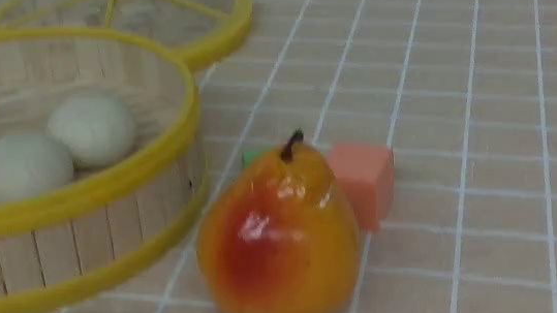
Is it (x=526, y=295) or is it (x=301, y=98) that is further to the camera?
(x=301, y=98)

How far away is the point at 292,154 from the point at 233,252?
2.10 inches

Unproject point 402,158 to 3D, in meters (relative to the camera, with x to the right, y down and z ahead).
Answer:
(0.078, 0.001, 0.592)

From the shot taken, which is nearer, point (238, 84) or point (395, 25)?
point (238, 84)

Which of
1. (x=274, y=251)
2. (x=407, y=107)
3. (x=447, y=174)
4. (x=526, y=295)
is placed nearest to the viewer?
(x=274, y=251)

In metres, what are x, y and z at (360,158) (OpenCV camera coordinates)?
(0.046, 0.001, 0.529)

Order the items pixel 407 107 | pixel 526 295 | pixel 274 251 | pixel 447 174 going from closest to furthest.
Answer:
pixel 274 251
pixel 526 295
pixel 447 174
pixel 407 107

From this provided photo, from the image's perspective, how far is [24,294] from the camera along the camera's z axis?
0.481 meters

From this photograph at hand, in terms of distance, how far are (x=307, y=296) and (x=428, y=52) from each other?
1.073 feet

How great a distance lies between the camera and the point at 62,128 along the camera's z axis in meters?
0.541

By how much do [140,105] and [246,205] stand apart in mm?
202

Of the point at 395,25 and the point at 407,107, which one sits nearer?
the point at 407,107

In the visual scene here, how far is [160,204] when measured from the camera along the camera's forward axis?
0.512 metres

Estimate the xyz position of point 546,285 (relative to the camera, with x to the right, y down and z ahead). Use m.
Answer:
(0.136, 0.065, 0.484)

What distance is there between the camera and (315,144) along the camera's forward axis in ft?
2.008

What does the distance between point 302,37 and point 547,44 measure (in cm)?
19.0

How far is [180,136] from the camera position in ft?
1.690

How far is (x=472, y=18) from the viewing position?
761 mm

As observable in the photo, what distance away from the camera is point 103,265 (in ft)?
1.622

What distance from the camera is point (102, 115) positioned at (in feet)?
1.798

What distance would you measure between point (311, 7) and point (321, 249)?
15.81 inches

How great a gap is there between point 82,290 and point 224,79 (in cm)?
25.1

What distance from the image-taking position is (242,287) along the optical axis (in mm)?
440
